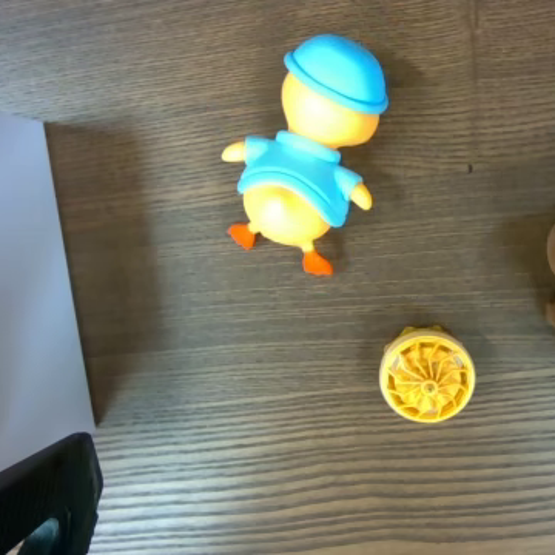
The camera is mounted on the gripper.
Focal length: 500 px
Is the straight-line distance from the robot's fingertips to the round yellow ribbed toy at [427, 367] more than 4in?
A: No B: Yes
B
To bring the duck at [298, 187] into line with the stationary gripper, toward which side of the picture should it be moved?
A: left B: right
B
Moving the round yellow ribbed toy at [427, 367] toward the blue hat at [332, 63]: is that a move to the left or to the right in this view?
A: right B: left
B
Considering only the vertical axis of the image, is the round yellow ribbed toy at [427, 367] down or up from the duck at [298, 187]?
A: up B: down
B
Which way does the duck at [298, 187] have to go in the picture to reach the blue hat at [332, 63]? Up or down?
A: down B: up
B
